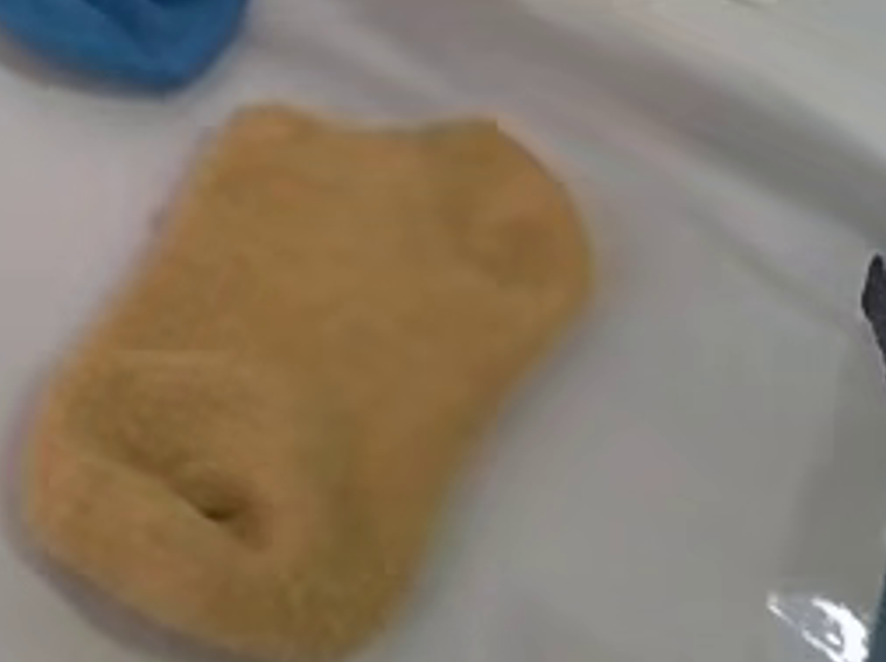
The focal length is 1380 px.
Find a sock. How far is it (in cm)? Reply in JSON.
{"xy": [246, 453], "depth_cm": 24.3}
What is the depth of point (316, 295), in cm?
28.6
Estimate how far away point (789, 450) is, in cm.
31.9
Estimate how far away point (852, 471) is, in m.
0.32
